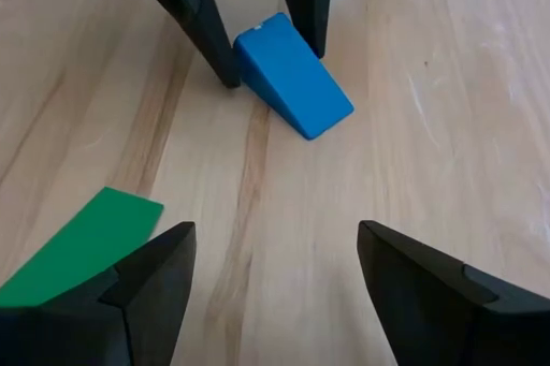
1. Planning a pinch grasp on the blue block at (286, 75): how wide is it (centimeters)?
3.1
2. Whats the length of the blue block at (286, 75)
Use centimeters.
5.6
